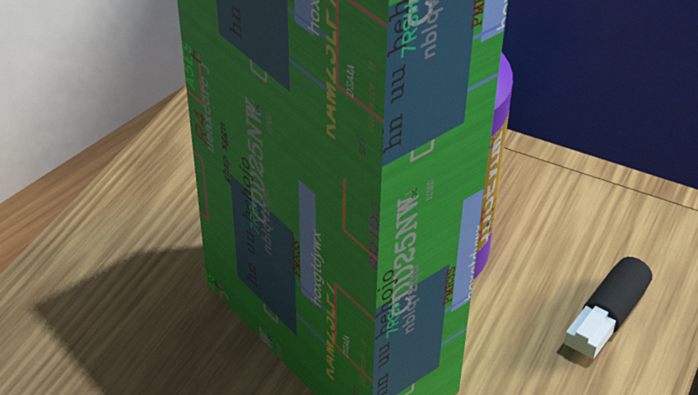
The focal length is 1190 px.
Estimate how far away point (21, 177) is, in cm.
93.9
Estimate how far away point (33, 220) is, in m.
0.920
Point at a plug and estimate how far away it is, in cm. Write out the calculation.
Pixel: (609, 306)
Edge pixels: (593, 294), (625, 318)
Size in pixels = √((625 - 593)² + (318 - 294)²) = 40 px
True size ≈ 1.4 cm
Depth = focal length · true size / size in pixels = 1190 · 1.4 / 40 = 41.6 cm
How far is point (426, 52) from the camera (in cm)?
28.3
